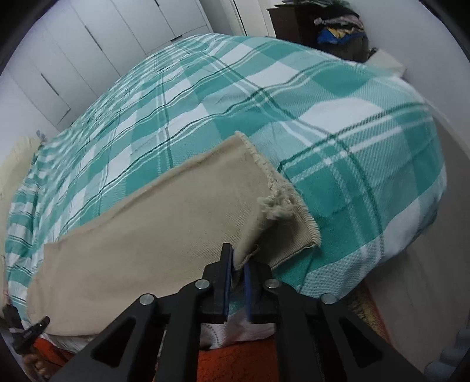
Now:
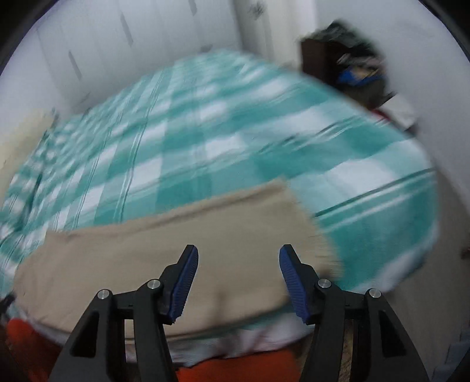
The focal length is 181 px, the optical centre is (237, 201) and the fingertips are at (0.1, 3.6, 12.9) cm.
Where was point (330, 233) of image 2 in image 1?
[299, 181]
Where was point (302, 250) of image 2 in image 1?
[261, 206]
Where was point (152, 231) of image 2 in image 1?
[122, 216]
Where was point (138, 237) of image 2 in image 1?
[110, 226]
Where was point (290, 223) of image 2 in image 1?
[249, 177]
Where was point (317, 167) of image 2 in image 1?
[285, 115]
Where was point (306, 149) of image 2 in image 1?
[273, 101]
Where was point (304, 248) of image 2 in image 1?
[264, 203]
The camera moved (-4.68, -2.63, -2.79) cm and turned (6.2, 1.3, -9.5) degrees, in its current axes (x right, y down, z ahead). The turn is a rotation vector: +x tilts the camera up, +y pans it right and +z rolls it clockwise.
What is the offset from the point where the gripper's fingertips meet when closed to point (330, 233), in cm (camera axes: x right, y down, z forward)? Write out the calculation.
In image 1: (299, 181)
Lens distortion: too large to triangulate
Estimated depth: about 17.1 cm
Right of the camera: about 9.8 cm
Down from the camera: about 3.4 cm
From the fingertips = (right, down, depth) - fingertips = (9.8, 3.4, 17.1) - (0.1, 3.6, 12.9) = (9.7, -0.2, 4.2) cm
Would the fingertips close on that exact spot? no
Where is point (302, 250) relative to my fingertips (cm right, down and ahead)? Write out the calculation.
In image 1: (261, 206)
Lens distortion: too large to triangulate
Estimated depth: about 16.6 cm
Right of the camera: about 6.4 cm
Down from the camera: about 4.9 cm
From the fingertips = (right, down, depth) - fingertips = (6.4, 4.9, 16.6) - (0.1, 3.6, 12.9) = (6.3, 1.3, 3.7) cm
Would the fingertips close on that exact spot? no
